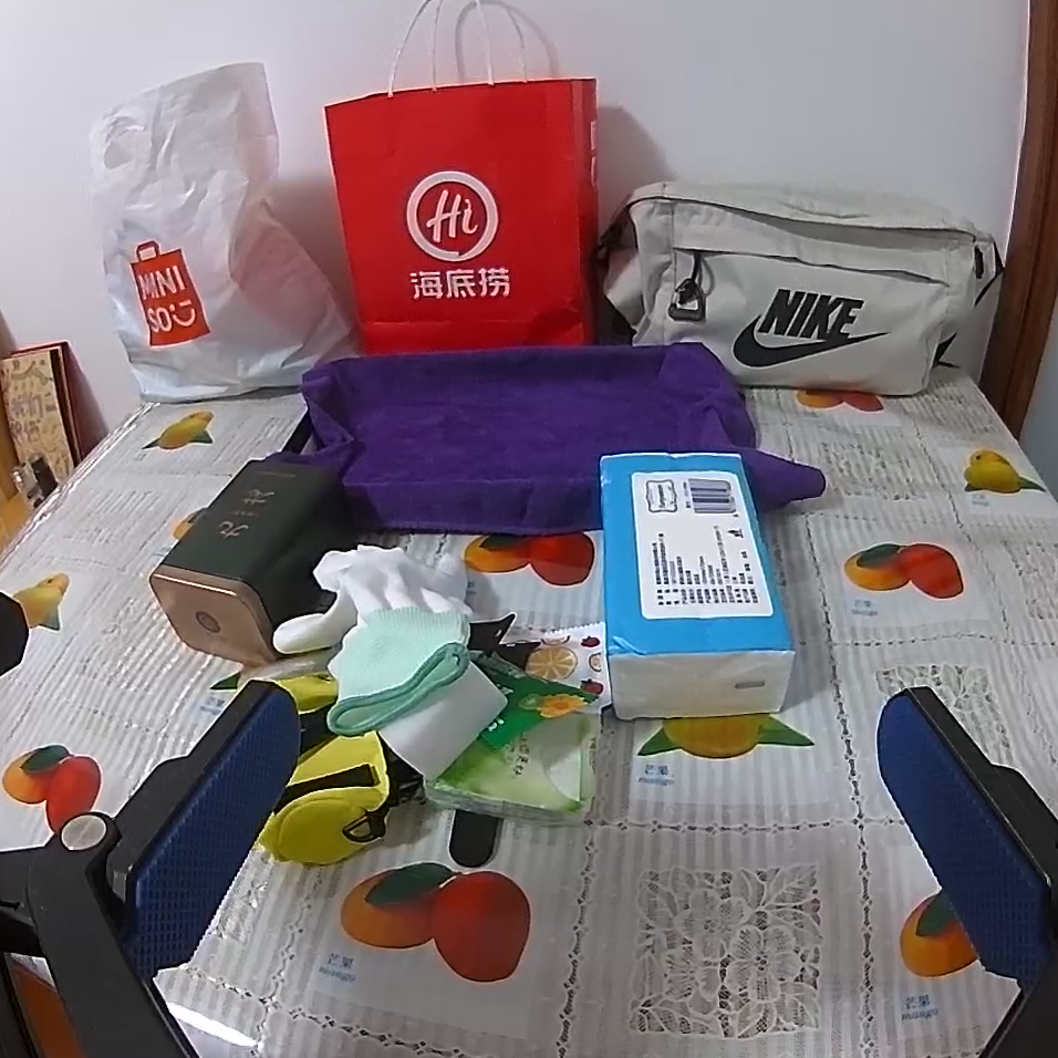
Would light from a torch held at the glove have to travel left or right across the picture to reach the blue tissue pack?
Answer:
right
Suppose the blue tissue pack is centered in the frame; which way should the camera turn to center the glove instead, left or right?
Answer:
left
